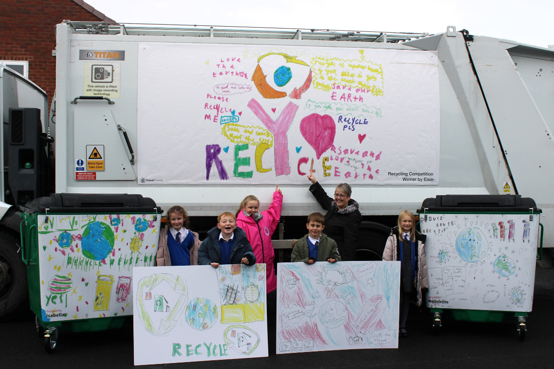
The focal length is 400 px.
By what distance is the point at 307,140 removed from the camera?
4.29 metres

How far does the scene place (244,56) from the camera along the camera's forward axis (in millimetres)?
4273

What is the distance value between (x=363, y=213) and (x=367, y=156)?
631mm

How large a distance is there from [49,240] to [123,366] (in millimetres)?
1185

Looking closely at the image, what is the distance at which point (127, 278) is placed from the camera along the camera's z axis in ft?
11.5

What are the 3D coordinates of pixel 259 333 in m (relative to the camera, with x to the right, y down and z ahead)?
(-0.15, 1.24, 3.35)

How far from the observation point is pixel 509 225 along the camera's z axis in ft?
12.5

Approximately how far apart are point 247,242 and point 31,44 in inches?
330

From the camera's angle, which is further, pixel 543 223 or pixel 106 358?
pixel 543 223

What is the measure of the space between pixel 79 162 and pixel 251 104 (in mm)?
1842

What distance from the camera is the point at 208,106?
4.17 metres

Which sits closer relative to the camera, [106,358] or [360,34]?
[106,358]

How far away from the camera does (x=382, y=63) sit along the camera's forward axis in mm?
4445

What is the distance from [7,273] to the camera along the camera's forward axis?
4.04 meters

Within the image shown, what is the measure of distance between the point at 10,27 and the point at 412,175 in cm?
931

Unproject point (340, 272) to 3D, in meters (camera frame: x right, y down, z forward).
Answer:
(0.55, 0.77, 3.53)

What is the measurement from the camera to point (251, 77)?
13.9 ft

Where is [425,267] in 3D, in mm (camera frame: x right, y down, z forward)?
(1431, 803, 3867)

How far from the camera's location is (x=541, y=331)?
4102 millimetres

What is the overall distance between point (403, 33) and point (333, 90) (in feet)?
3.80
